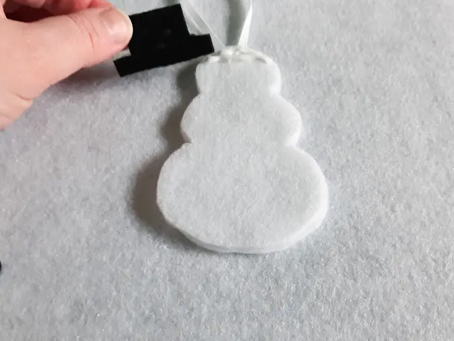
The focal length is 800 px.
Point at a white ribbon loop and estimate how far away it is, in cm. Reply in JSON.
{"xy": [201, 21], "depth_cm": 41.2}
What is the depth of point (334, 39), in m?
0.412
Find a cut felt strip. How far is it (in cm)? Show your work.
Position in the image: (166, 55)
Edge pixels: (116, 69), (211, 42)
Apparent size = √((211 - 116)² + (69 - 42)²) = 99 px
True size ≈ 4.9 cm
Distance = focal length · true size / apparent size = 800 · 4.9 / 99 = 39.6 cm
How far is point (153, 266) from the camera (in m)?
0.351
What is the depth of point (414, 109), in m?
0.390
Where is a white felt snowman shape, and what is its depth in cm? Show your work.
Position in the image: (242, 163)
Edge pixels: (232, 49), (250, 252)
Apparent size = √((250 - 232)² + (252 - 49)²) = 204 px
True size ≈ 9.3 cm
Distance = focal length · true size / apparent size = 800 · 9.3 / 204 = 36.5 cm
